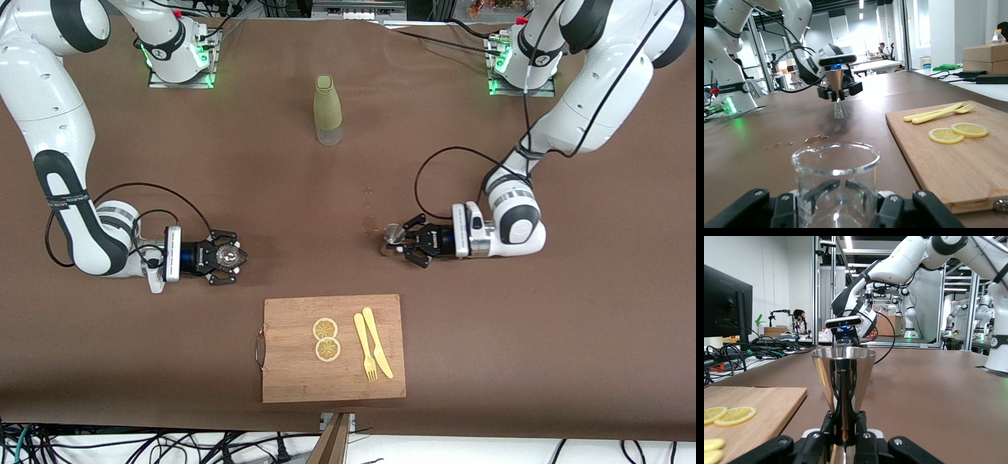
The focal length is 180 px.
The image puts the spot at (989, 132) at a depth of 31.9 cm.
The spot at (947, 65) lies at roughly 127.7 cm from the camera.
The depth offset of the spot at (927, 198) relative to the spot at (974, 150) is -17.0 cm.
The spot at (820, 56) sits 56.6 cm from the camera.
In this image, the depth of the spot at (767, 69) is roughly 152.5 cm.
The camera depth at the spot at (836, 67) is 46.8 cm.
